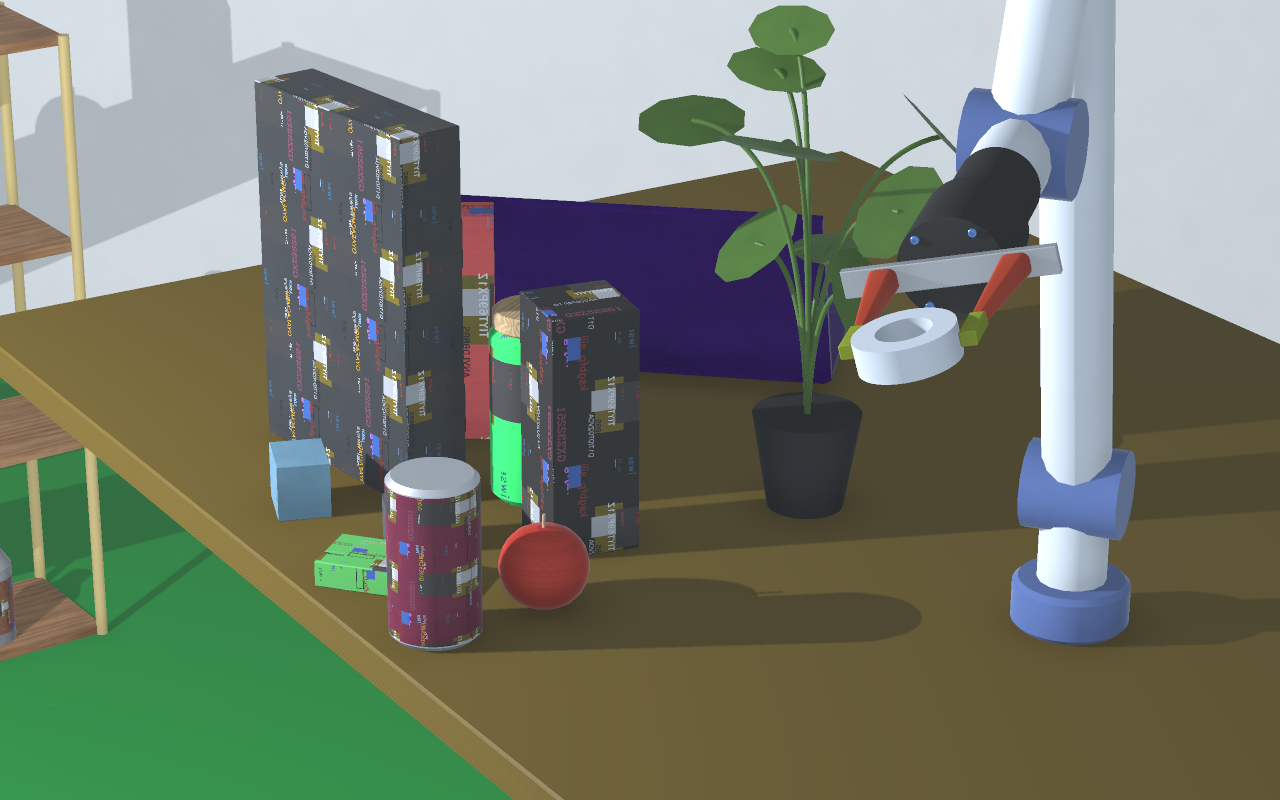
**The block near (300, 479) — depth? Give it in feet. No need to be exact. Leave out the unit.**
8

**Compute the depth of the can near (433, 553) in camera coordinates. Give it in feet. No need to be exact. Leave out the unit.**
7

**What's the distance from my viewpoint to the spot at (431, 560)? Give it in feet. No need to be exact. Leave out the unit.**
7

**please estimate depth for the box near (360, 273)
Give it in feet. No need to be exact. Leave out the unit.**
8

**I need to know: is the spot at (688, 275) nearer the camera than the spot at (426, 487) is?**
No

